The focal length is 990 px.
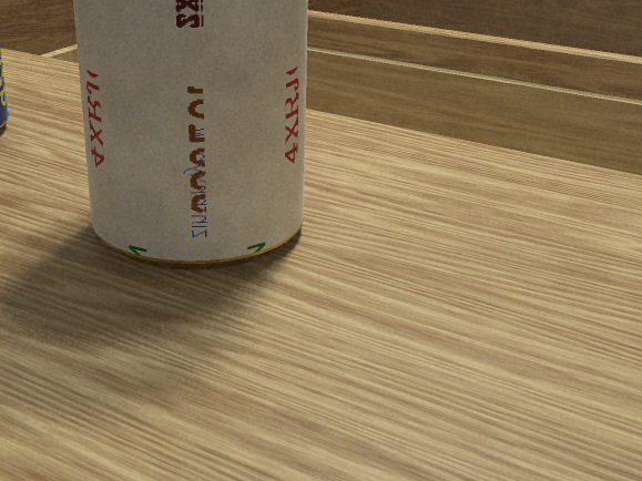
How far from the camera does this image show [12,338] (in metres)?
0.25

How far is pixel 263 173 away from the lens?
0.901 ft

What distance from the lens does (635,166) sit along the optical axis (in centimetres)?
57.5

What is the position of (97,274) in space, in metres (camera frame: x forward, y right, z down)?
(0.279, -0.064, 0.010)

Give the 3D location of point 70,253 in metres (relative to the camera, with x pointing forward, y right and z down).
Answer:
(0.291, -0.075, 0.004)

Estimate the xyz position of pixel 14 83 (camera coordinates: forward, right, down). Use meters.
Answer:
(0.445, -0.140, -0.072)

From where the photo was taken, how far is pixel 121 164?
0.886 feet

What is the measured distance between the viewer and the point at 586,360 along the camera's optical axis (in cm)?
24.6

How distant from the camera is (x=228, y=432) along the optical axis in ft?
0.70

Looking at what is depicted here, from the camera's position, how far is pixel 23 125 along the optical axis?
0.39 metres

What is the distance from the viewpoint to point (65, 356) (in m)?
0.24

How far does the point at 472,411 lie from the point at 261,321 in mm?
62

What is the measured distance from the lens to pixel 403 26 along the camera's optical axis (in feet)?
2.06

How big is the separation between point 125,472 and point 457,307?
10.6 centimetres

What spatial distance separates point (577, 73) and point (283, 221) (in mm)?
345
